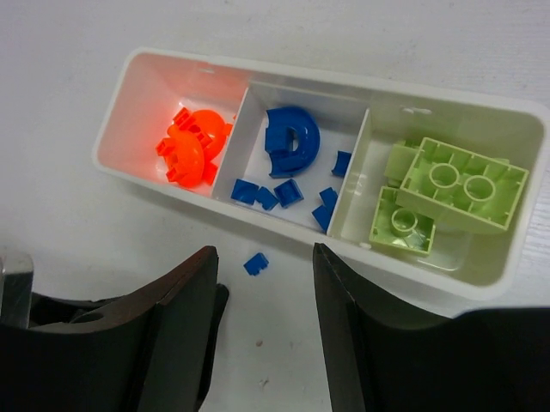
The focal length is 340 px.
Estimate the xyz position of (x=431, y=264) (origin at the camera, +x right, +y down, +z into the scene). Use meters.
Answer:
(0.097, 0.035, 0.212)

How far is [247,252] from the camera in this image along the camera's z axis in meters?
0.263

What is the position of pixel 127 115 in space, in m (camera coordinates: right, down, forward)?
(-0.117, -0.073, 0.264)

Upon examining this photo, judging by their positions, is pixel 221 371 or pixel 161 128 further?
pixel 161 128

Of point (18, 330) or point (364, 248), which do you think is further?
point (364, 248)

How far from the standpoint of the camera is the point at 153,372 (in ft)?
0.237

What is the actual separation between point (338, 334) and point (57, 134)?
15.12 inches

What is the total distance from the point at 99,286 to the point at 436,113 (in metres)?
0.304

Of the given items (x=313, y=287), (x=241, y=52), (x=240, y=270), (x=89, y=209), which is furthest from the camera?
(x=89, y=209)

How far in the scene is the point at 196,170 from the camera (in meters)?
0.266

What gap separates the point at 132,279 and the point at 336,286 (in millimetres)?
249

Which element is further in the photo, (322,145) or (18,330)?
(322,145)

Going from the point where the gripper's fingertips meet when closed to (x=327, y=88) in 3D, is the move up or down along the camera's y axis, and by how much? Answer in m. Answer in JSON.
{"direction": "up", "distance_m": 0.091}

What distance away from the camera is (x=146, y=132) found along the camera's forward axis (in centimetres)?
28.4

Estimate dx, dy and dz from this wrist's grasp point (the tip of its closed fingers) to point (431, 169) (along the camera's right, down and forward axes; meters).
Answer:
(0.079, -0.038, 0.011)

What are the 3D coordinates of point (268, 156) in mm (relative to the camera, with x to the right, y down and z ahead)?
(-6, -40, 263)

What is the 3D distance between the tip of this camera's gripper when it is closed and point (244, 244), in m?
0.118

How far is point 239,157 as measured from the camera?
0.253 m

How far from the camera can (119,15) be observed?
0.354 m

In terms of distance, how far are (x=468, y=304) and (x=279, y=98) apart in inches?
7.20

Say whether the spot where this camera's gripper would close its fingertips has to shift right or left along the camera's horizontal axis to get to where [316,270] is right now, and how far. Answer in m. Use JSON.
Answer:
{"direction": "right", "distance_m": 0.021}

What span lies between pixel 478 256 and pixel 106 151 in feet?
0.848

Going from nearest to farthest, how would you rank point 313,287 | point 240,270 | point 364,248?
point 364,248
point 313,287
point 240,270

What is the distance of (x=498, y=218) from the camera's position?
14.7 centimetres

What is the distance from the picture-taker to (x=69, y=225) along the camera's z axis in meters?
0.331

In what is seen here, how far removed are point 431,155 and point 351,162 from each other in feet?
0.162

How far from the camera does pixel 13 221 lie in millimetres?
360
